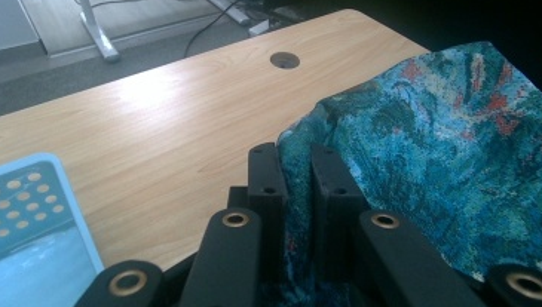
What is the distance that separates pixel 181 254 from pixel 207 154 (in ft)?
0.407

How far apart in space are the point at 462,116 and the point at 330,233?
0.101m

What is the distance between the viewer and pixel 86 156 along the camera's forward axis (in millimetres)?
364

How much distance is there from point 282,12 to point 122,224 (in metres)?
1.837

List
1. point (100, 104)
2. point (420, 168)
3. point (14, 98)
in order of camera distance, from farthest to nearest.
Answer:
point (14, 98) → point (100, 104) → point (420, 168)

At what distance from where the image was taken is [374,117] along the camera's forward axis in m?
0.128

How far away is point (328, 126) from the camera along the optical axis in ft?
0.405

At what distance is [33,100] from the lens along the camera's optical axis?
1318 mm

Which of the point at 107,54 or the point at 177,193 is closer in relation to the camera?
the point at 177,193

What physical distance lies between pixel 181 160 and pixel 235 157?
0.204 ft

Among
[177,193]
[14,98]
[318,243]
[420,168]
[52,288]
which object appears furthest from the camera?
[14,98]

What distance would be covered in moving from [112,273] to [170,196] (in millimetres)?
291

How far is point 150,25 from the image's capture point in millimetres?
1778

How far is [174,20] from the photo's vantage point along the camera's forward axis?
72.44 inches

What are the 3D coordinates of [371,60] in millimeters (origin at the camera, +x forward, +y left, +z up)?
(551, -170, 158)

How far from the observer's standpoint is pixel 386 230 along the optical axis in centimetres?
6.9

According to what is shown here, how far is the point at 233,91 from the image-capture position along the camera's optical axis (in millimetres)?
465

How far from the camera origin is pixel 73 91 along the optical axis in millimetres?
1377

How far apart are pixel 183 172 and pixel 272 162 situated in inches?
11.12

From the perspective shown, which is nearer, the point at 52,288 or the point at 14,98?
the point at 52,288

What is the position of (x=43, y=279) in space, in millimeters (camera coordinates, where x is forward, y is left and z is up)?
(271, 198, -110)

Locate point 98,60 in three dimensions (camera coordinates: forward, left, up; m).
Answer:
(1.537, 0.839, 0.455)

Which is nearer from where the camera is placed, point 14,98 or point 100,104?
point 100,104
